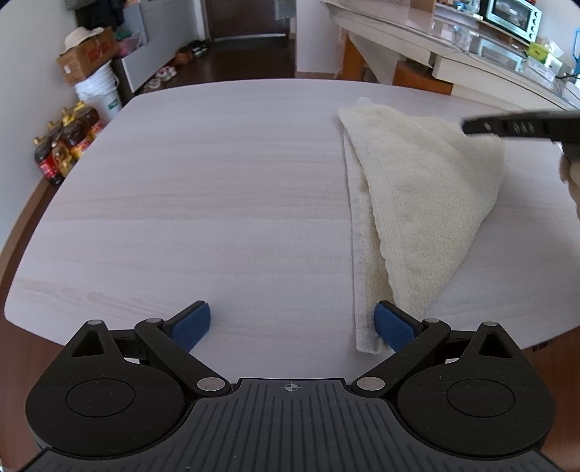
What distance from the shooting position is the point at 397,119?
0.274 metres

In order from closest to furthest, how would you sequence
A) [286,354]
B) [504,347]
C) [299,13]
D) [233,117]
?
[504,347] → [286,354] → [233,117] → [299,13]

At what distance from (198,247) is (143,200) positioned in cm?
8.0

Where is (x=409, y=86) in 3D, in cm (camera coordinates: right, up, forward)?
(20.0, 25.6, 37.0)

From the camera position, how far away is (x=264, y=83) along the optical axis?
0.341 metres

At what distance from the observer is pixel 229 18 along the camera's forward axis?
7.554 ft

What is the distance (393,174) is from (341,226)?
0.261ft

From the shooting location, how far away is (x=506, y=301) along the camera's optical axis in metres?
0.153

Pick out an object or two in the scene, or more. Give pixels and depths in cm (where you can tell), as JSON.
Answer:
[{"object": "counter", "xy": [454, 40], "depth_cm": 30.7}, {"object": "pale wood table", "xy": [199, 203], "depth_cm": 20.9}, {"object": "white bucket", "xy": [99, 92], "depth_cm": 127.4}, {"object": "cardboard box", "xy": [86, 54]}, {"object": "toaster oven", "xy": [513, 16]}, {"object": "cream towel", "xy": [417, 203], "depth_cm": 20.5}]

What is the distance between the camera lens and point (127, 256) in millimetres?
181

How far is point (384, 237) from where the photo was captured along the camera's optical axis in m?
0.186

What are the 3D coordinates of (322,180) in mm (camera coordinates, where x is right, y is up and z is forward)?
(27, 49, 222)

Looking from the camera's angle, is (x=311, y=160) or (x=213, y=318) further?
(x=311, y=160)

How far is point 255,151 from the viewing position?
245mm

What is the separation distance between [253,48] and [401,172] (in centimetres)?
281.5

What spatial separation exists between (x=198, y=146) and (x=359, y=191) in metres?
0.165

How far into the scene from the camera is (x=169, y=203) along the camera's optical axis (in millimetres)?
210

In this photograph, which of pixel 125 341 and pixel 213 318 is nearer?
pixel 125 341
